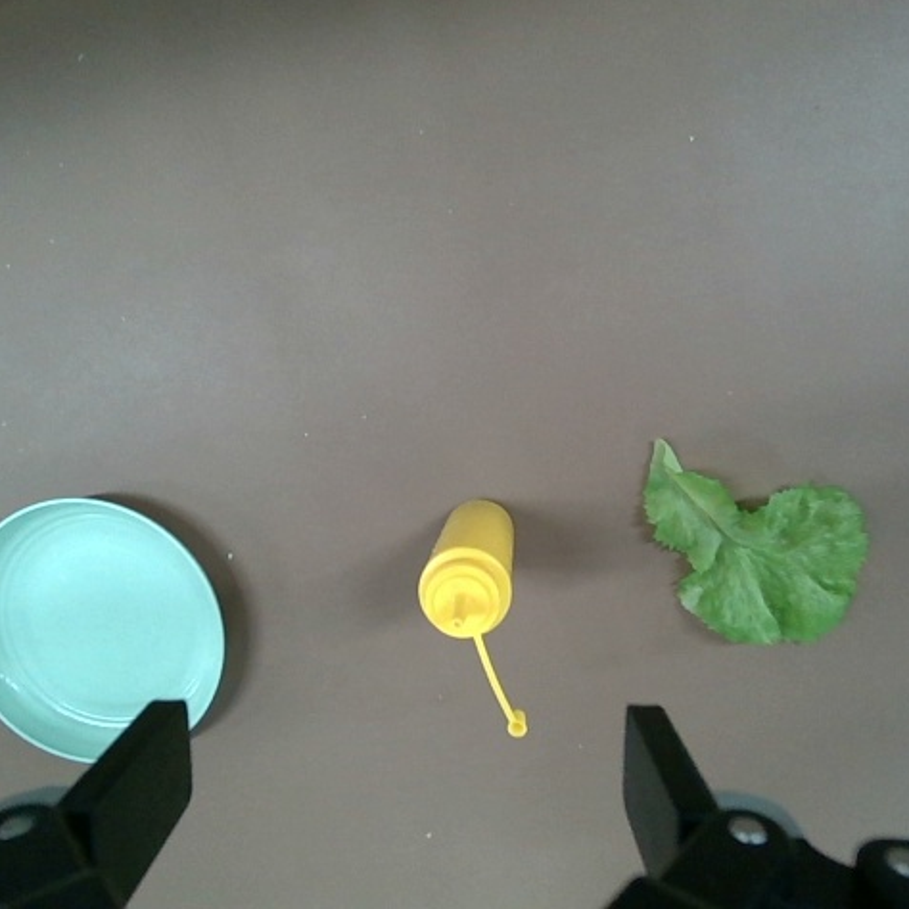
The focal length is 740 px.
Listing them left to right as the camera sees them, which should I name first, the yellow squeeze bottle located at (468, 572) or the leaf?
The yellow squeeze bottle.
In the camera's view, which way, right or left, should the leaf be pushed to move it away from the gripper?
Right.
